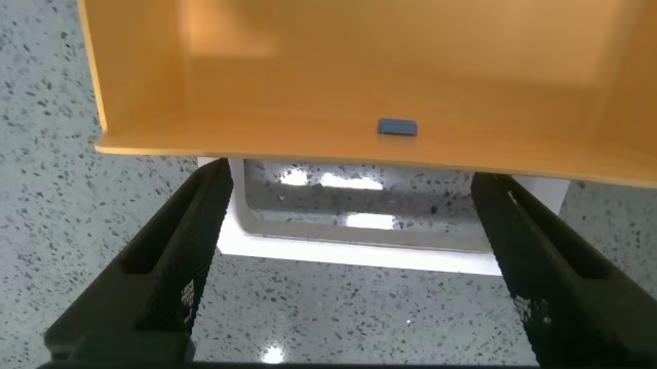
### Does the handle at pixel 358,236 or the point at 147,23 sit farther from the camera?
The handle at pixel 358,236

### Which of the point at 121,103 or the point at 351,62 is the shorter distance from the camera?
The point at 121,103

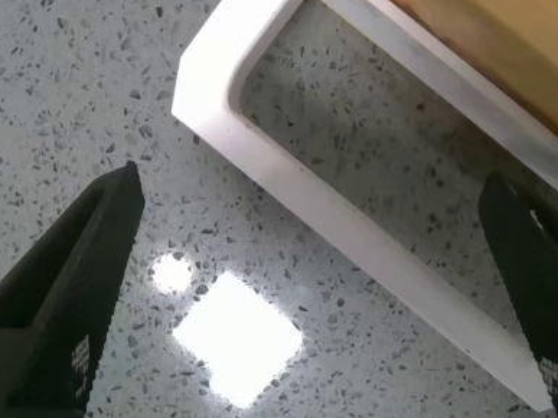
### Does the handle at pixel 365,231 or the point at 501,300 sit farther from the camera?
The point at 501,300

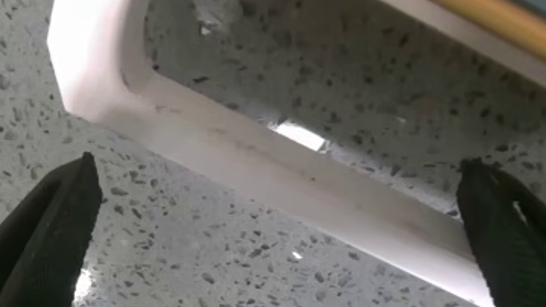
### Does the point at 510,146 or the point at 519,257 sit farther from the camera?
The point at 510,146

